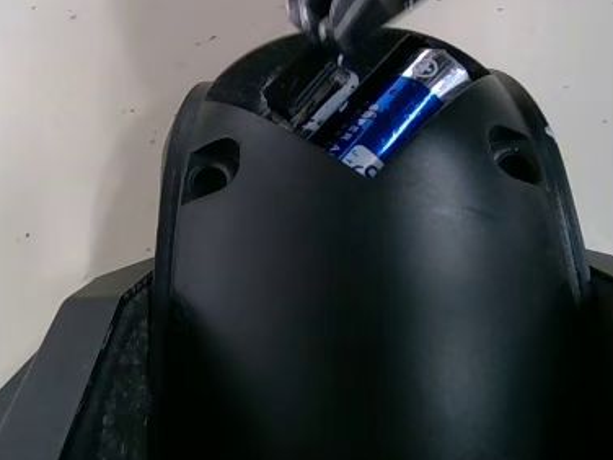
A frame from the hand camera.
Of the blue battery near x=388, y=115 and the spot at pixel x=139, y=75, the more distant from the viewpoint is the spot at pixel x=139, y=75.
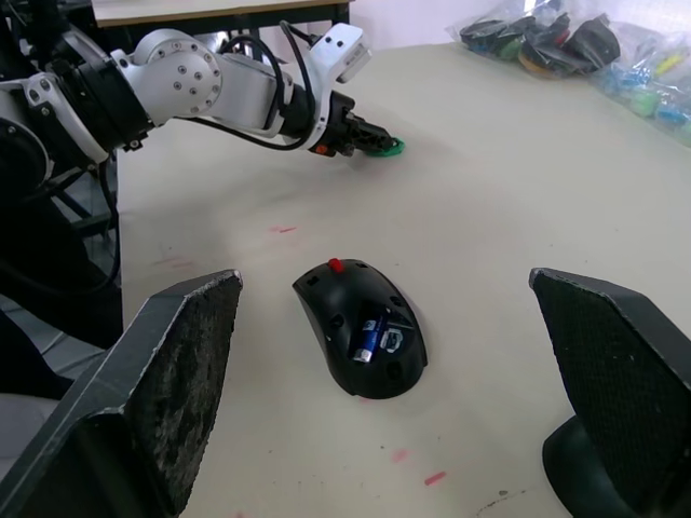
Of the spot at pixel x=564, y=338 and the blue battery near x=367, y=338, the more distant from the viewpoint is the blue battery near x=367, y=338.
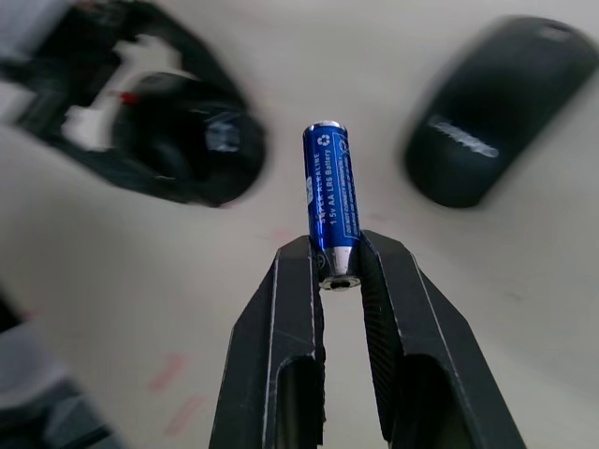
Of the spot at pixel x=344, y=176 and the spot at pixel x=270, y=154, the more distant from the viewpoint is the spot at pixel x=270, y=154.
